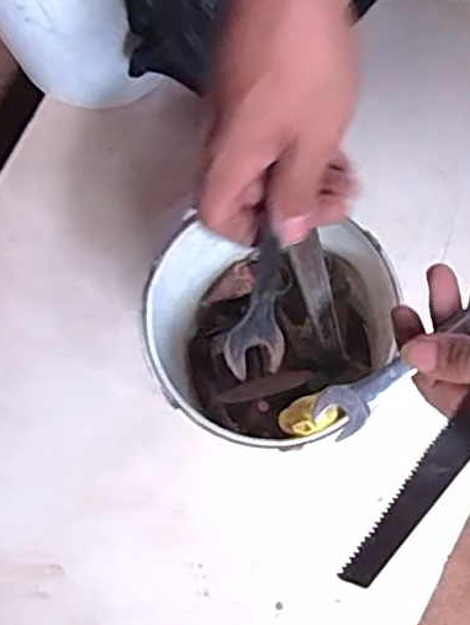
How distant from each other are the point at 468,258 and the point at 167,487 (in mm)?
362

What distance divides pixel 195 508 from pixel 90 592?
4.78 inches

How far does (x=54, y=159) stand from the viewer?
0.734m

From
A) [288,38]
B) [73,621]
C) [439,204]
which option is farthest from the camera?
[439,204]

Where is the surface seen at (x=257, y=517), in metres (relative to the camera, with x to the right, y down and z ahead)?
(0.020, 0.189, 0.633)

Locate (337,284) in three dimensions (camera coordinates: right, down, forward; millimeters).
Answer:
(84, -22, 578)

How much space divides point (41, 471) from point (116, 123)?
0.348 metres

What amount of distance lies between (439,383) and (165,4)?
413mm

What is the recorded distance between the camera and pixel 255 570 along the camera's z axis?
62.2 cm

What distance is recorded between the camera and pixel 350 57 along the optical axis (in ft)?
1.087

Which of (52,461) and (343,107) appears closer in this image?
(343,107)

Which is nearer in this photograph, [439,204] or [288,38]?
[288,38]

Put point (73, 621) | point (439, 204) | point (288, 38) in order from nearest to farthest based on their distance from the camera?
point (288, 38) → point (73, 621) → point (439, 204)

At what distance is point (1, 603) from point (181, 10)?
532mm

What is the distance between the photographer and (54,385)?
68.9 centimetres

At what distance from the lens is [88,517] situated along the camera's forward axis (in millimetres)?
647

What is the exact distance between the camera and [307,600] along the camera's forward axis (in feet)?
2.004

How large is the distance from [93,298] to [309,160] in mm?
406

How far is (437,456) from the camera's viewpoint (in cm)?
31.1

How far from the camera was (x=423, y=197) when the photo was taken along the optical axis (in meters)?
0.692

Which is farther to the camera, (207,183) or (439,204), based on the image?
(439,204)

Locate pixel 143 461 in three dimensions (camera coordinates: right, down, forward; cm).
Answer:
(-8.5, 14.0, 65.5)

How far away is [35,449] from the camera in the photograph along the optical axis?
0.667 metres
